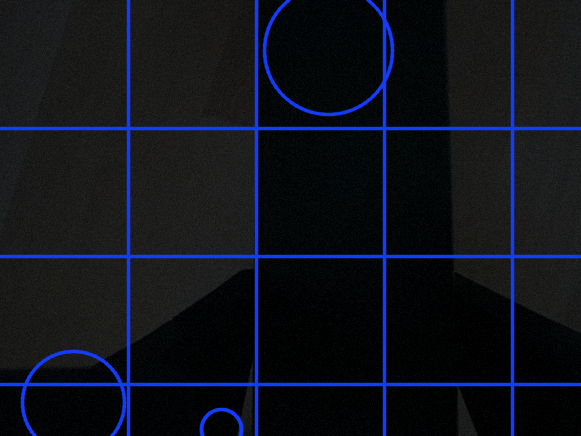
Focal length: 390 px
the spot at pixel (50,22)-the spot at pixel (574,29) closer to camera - the spot at pixel (574,29)
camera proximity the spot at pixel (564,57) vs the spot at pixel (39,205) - the spot at pixel (564,57)
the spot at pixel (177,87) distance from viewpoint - 7.3 inches
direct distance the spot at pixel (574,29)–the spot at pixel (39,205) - 9.9 inches
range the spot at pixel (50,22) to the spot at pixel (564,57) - 9.4 inches
